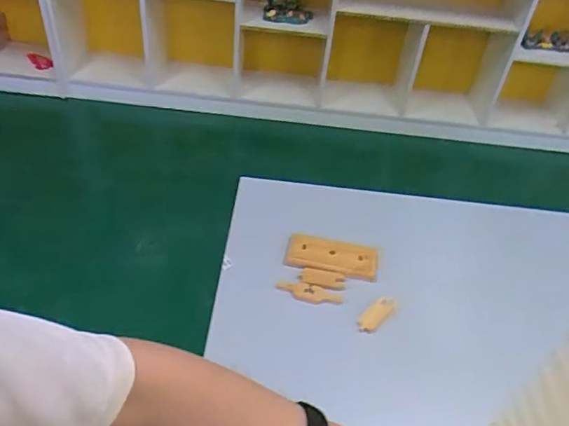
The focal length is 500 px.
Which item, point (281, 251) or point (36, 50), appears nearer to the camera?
point (281, 251)

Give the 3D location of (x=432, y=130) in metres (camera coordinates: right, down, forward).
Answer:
(0.716, -0.400, 2.427)

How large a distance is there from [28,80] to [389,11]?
5.797ft

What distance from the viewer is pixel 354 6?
2111mm

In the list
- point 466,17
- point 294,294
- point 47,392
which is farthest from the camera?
point 466,17

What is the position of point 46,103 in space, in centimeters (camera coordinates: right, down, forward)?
(-120.2, -55.4, 252.6)

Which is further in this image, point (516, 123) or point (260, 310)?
point (516, 123)

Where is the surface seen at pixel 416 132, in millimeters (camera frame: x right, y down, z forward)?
(645, -395, 2441)

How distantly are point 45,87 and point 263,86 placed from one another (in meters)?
1.075

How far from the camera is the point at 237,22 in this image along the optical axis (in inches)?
84.81

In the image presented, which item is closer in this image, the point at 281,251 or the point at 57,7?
the point at 281,251

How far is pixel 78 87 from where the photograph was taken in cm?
247.8

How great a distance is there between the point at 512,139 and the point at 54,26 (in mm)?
2245

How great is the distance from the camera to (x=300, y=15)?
7.265 ft

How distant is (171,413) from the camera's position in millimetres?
329

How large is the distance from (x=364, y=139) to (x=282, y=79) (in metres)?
0.506

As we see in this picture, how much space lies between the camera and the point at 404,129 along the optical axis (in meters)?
2.451

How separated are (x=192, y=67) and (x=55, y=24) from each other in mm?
692

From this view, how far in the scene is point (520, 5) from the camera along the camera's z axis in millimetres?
2053

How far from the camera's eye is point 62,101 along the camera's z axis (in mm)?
2550

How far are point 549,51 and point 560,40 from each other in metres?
0.075

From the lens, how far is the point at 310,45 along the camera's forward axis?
231.6cm

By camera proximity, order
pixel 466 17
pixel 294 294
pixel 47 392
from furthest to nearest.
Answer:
pixel 466 17 → pixel 294 294 → pixel 47 392
